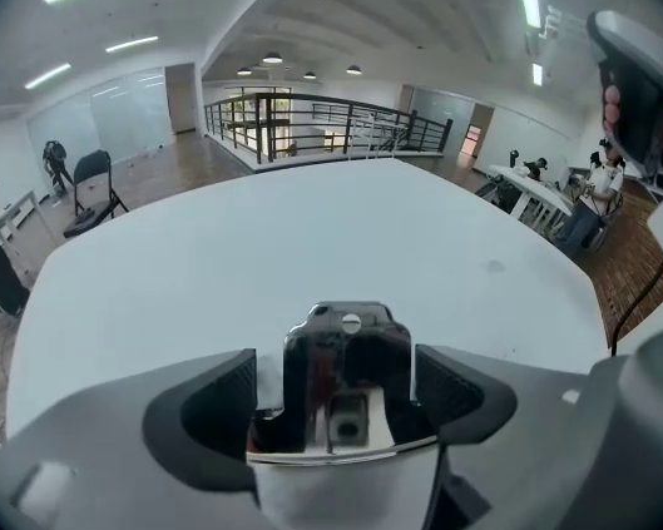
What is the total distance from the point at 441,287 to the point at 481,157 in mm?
6560

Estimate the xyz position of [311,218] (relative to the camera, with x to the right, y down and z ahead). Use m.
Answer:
(-0.027, -0.061, 0.243)

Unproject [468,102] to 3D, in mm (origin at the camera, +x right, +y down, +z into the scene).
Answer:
(3994, -4744, 3662)

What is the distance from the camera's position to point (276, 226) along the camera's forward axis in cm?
22.5

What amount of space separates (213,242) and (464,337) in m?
0.269

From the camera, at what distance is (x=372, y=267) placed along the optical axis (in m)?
0.190

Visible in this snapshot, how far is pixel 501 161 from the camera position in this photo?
3703 millimetres

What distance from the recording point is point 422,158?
3992 millimetres

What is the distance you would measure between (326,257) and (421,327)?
0.112 metres

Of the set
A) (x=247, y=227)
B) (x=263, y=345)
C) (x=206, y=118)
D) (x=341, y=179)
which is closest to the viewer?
(x=263, y=345)

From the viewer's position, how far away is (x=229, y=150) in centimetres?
281.6

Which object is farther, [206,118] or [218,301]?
[206,118]

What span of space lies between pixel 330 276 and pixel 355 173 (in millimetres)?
307

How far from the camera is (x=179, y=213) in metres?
0.227

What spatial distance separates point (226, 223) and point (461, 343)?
0.287 m

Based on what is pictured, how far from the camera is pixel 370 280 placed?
0.178 metres

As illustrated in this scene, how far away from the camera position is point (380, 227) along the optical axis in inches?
9.63

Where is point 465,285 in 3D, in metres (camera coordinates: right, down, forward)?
(0.149, 0.024, 0.184)

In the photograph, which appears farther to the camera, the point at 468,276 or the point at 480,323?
the point at 468,276

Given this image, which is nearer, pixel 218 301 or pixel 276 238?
pixel 218 301

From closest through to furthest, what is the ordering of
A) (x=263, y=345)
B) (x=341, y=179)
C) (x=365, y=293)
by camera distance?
(x=263, y=345) → (x=365, y=293) → (x=341, y=179)

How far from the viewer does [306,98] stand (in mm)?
2037

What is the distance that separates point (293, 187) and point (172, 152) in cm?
520.9
